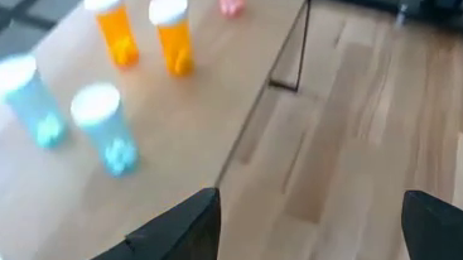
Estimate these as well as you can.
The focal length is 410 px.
If a scanner read this picture from top to bottom, which of the orange bottle at pixel x=105, y=4 or the white cap at pixel x=96, y=101 would get scanned last?

The white cap.

If the image is read out row by row starting from the top, is the orange bottle at pixel x=105, y=4 reached after the white cap at pixel x=96, y=101?

No.

